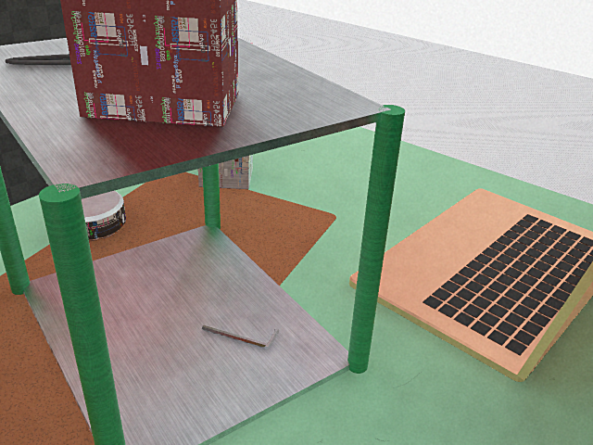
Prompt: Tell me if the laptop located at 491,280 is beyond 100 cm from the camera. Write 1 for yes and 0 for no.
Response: 0

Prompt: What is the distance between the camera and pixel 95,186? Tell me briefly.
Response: It's 31.4 cm away.

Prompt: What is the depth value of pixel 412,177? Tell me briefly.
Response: 89.8 cm, roughly.

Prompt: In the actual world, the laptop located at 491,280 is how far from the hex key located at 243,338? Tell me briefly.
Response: I get 29.3 cm.

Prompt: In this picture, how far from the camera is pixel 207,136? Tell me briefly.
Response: The depth is 37.0 cm.

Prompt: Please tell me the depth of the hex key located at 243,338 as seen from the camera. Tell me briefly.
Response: Approximately 56.9 cm.

